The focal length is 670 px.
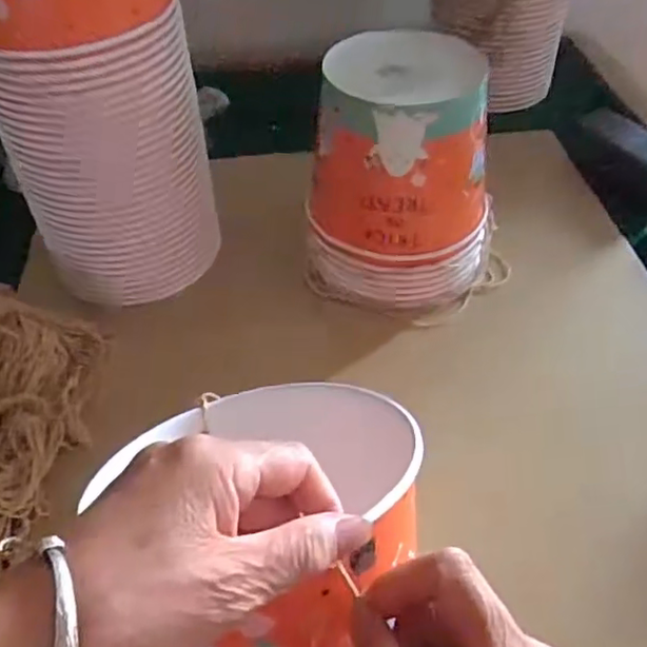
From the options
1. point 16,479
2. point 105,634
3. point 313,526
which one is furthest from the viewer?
point 16,479

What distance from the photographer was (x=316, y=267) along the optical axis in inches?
24.15

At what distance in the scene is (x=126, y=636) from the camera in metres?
0.200

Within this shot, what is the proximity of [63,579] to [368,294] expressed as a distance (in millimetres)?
432

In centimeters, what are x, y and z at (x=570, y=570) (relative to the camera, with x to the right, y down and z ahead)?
(19.0, 19.0, 51.4)

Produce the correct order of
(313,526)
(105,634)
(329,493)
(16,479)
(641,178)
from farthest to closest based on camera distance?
1. (641,178)
2. (16,479)
3. (329,493)
4. (313,526)
5. (105,634)

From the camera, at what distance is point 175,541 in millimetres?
217

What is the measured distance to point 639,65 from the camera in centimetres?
164.8

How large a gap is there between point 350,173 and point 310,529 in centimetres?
35.8

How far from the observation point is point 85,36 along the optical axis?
466mm

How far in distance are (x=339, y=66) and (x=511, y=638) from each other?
44.0cm

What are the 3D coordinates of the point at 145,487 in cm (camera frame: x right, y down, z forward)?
(-6.0, 5.6, 22.7)

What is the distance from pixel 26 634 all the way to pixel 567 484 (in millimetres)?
435

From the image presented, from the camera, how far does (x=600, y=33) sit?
1702 mm

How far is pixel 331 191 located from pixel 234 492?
37.7 centimetres

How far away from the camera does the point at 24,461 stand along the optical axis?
48.2cm

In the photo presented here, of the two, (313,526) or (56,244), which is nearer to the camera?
(313,526)

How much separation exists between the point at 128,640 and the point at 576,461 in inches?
16.35

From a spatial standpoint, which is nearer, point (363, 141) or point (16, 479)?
point (16, 479)

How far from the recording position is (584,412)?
527 mm

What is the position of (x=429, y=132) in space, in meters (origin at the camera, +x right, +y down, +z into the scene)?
(0.081, -0.146, 0.508)

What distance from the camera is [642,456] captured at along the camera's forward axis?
0.490 meters

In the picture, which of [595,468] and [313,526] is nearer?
[313,526]
